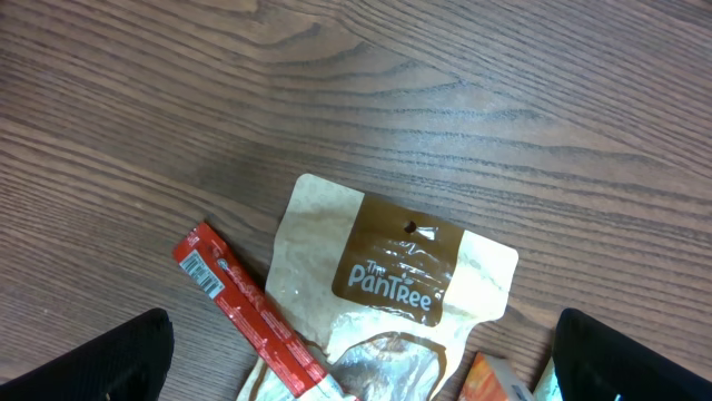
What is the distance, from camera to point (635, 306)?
25.2 centimetres

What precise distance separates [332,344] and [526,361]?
0.143 meters

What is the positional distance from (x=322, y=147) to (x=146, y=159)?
11.2 centimetres

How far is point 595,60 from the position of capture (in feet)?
0.735

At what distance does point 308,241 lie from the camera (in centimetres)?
22.3

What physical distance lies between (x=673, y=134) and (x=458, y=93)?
144 millimetres

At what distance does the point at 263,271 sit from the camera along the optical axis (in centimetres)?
24.1

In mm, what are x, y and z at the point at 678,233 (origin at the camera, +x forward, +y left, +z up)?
(243, -218, -21)

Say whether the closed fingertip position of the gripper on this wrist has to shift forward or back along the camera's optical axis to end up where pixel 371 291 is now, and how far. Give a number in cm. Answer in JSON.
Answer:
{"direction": "forward", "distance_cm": 12.3}

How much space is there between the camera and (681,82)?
227mm

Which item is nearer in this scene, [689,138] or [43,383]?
[43,383]

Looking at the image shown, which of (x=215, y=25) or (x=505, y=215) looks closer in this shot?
(x=215, y=25)

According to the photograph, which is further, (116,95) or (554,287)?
(554,287)

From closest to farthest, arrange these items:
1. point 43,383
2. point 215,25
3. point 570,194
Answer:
point 43,383 → point 215,25 → point 570,194

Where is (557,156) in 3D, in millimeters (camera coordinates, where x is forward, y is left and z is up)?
(233, -130, 29)

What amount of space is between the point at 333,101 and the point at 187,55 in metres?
0.093

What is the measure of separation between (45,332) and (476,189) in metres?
0.309

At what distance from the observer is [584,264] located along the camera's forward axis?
0.246 m

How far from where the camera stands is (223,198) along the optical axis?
233mm

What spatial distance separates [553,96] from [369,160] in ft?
0.404

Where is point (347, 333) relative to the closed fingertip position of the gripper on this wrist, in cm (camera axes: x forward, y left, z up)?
(12.7, 0.5, -4.7)

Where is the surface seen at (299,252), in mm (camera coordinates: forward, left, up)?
(223, 35, -31)

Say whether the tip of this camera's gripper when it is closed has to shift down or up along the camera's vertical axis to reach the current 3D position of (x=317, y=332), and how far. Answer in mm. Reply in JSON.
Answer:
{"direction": "down", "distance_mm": 48}

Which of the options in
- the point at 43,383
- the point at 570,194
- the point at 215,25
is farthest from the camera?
the point at 570,194

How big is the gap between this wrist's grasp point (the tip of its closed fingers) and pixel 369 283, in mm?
125

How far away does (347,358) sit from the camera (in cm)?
22.9

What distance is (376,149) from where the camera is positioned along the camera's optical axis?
0.230m
